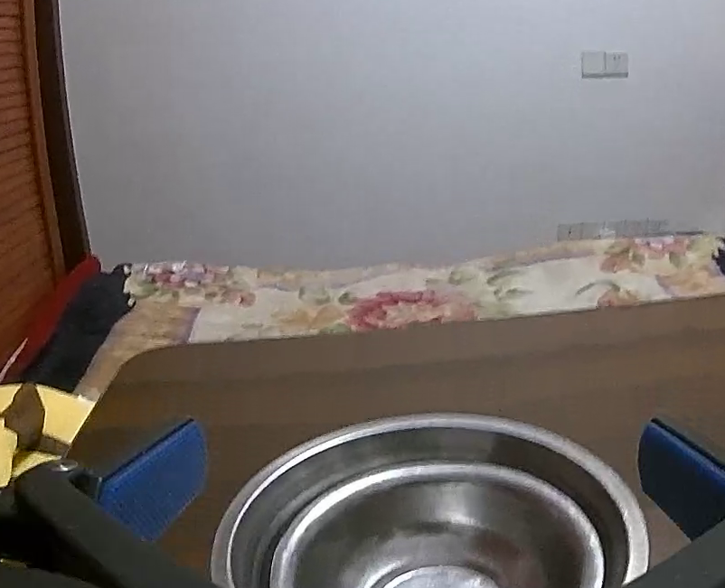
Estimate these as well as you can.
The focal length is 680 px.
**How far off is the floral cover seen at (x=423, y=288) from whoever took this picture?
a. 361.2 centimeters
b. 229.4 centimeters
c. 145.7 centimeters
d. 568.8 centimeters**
c.

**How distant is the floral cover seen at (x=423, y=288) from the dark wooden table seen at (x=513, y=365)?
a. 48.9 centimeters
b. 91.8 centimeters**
b.

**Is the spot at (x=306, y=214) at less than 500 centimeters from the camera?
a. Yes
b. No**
a.

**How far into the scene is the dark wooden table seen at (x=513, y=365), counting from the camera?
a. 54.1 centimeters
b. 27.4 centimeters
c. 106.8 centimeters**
a.

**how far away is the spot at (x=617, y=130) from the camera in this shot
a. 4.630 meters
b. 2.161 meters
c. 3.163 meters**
b.

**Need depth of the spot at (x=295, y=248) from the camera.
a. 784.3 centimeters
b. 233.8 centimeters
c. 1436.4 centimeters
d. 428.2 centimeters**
b.

